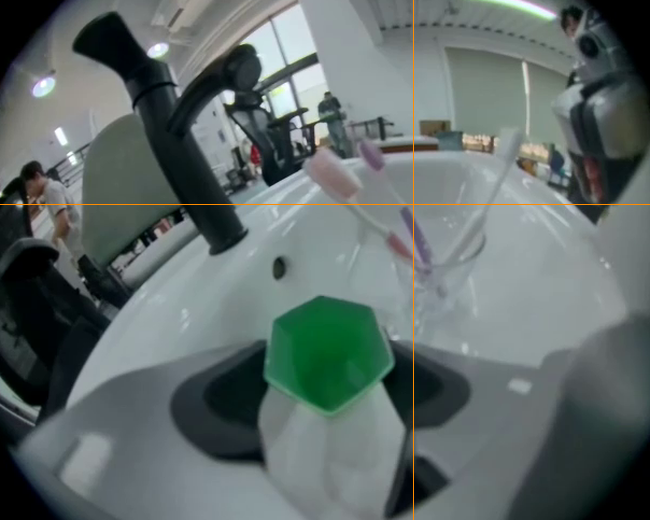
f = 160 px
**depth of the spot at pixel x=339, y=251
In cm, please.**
22.6

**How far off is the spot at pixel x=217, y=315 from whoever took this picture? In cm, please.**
9.2

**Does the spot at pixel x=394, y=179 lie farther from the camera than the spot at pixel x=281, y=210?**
yes

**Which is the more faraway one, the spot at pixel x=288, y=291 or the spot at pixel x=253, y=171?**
spot at pixel x=253, y=171

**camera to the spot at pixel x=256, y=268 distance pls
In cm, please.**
12.0

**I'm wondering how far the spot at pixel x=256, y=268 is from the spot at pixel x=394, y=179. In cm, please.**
27.7

